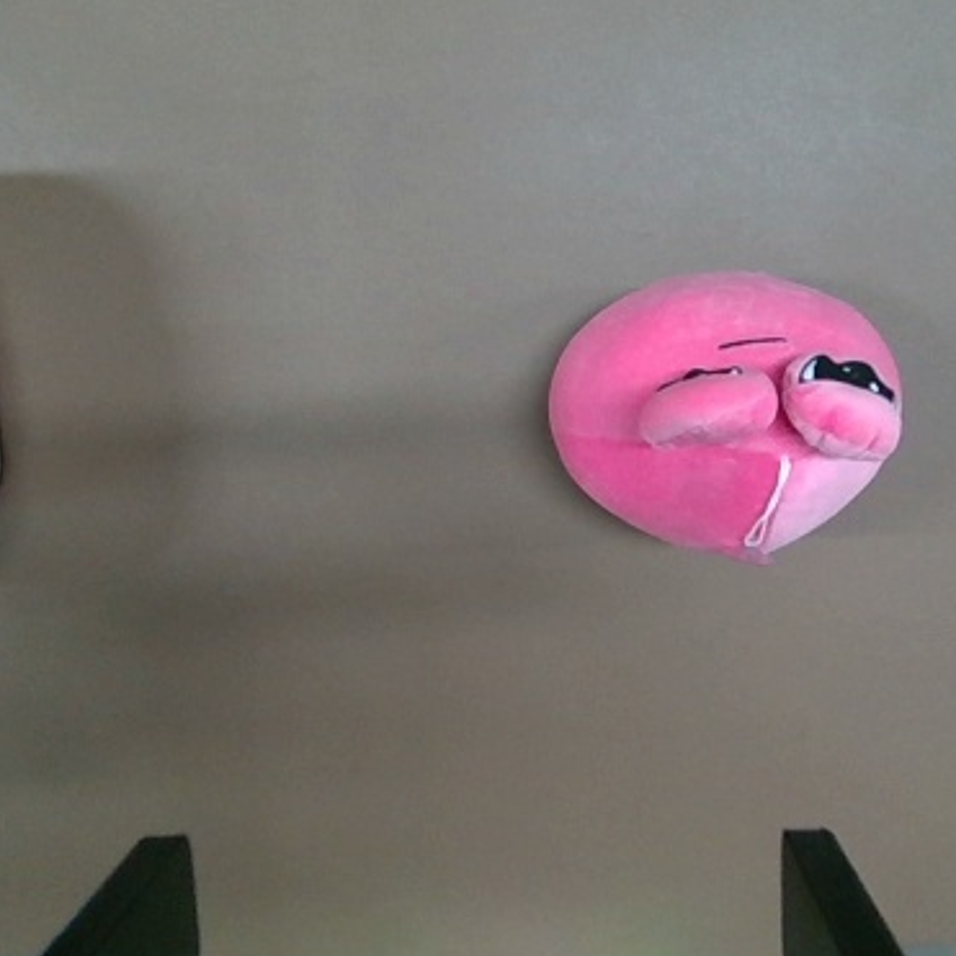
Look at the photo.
Tell the distance of the fingers tips to the toy at pixel (722, 405). ~290 mm.
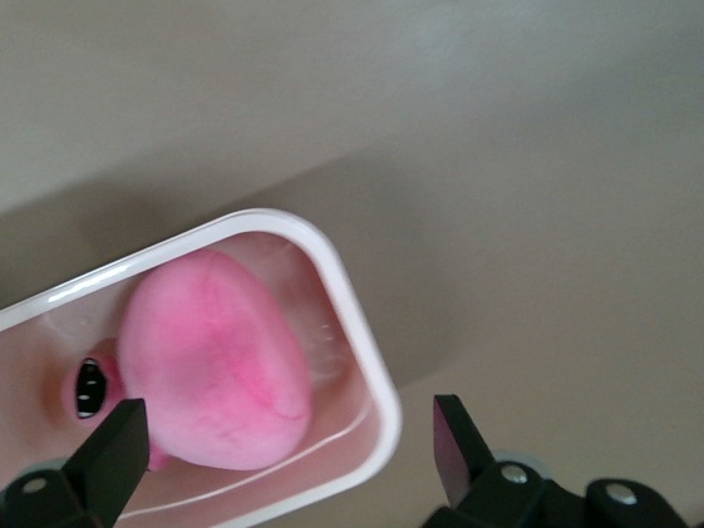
Tell the distance of the fingers tips to the toy at pixel (208, 349). ~206 mm.
